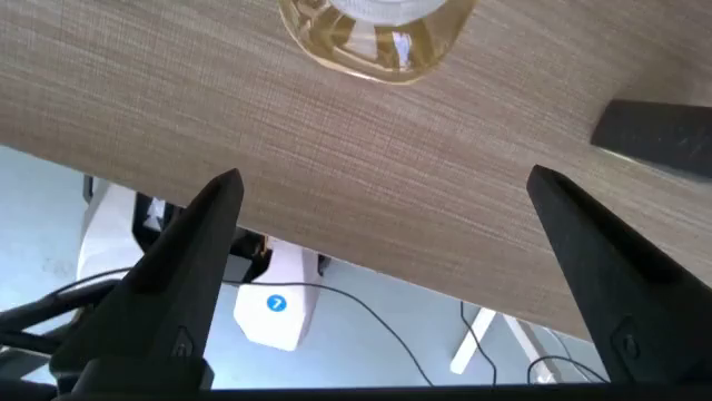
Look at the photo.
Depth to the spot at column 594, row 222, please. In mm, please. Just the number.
96
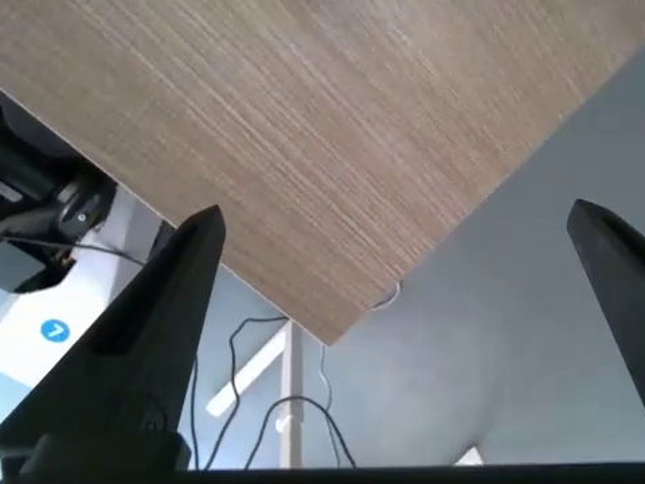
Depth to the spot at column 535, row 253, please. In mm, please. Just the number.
1016
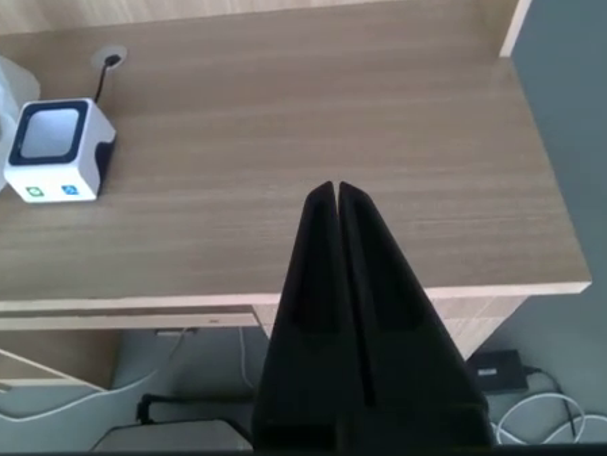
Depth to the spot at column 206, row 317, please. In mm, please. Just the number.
534
